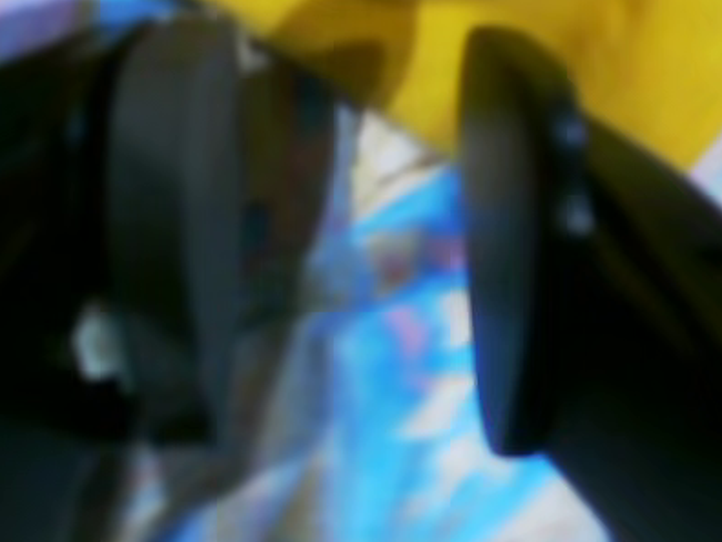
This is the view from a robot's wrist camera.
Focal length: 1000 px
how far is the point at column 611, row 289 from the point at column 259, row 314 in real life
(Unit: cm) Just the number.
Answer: 7.2
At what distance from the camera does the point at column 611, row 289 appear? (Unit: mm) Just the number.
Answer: 81
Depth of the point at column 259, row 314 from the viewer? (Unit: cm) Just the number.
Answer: 14.5
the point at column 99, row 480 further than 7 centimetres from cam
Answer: yep
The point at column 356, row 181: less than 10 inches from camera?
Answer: yep
